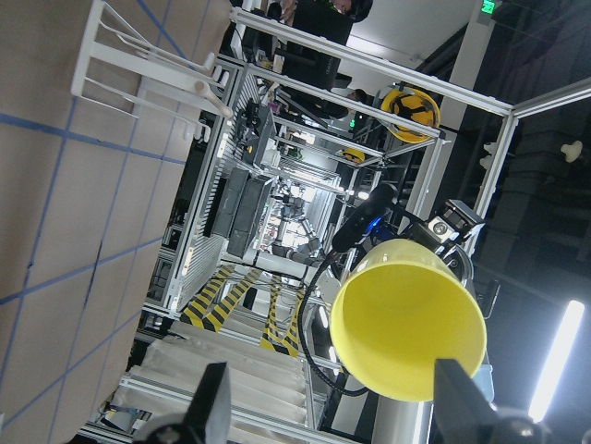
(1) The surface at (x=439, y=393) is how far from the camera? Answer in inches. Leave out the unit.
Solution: 5.9
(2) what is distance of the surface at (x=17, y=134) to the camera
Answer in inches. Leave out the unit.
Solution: 19.1
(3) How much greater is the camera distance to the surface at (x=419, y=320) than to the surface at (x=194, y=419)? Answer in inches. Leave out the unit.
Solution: 8.6
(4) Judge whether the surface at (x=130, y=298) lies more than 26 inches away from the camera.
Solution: Yes.
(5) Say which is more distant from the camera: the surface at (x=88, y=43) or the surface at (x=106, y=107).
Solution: surface at (x=106, y=107)
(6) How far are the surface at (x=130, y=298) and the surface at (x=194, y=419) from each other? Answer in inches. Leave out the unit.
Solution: 43.2
